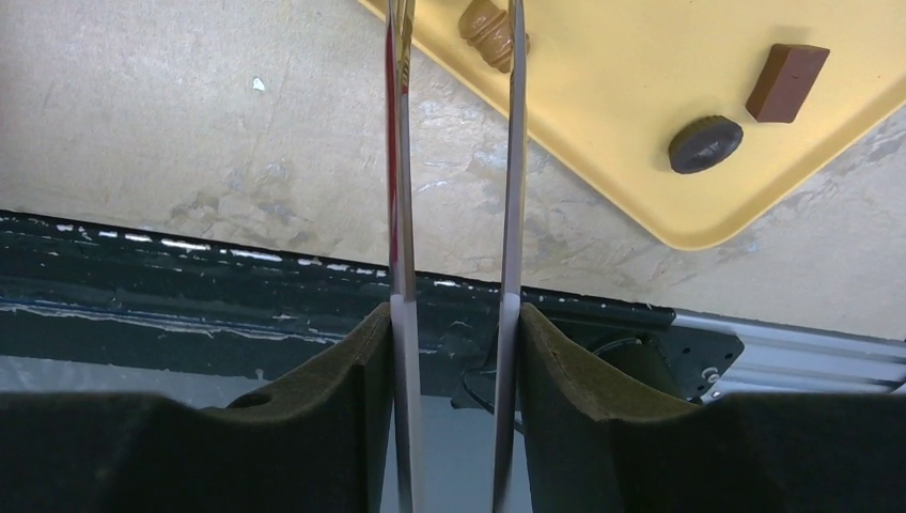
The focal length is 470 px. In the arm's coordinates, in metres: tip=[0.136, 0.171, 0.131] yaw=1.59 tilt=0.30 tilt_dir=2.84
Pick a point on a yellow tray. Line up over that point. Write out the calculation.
Yellow tray: pixel (650, 64)
Going straight down, the gripper lands at: (436, 160)
Error right in the image ≈ 0.108 m
Error up in the image ≈ 0.048 m
Image right, in the arm's axes = (cos(yaw), sin(yaw)) = (cos(1.59), sin(1.59)) = (-0.019, 1.000)
Image up, in the arm's axes = (-sin(yaw), cos(yaw)) = (-1.000, -0.019)
Move = error right · image right + error up · image up = 0.108 · (-0.019, 1.000) + 0.048 · (-1.000, -0.019) = (-0.050, 0.107) m
Goal = tip + move = (0.136, 0.171) + (-0.050, 0.107) = (0.086, 0.278) m
Length of the move = √((-0.050)² + 0.107²) = 0.118 m
Already lined up (within 0.02 m)? 0.118 ≥ 0.02, so no
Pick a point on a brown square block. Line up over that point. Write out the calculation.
Brown square block: pixel (791, 70)
Going straight down, the gripper lands at: (436, 160)
Error right in the image ≈ 0.172 m
Error up in the image ≈ 0.048 m
Image right, in the arm's axes = (cos(yaw), sin(yaw)) = (cos(1.59), sin(1.59)) = (-0.019, 1.000)
Image up, in the arm's axes = (-sin(yaw), cos(yaw)) = (-1.000, -0.019)
Move = error right · image right + error up · image up = 0.172 · (-0.019, 1.000) + 0.048 · (-1.000, -0.019) = (-0.051, 0.171) m
Goal = tip + move = (0.136, 0.171) + (-0.051, 0.171) = (0.085, 0.342) m
Length of the move = √((-0.051)² + 0.171²) = 0.178 m
Already lined up (within 0.02 m)? 0.178 ≥ 0.02, so no
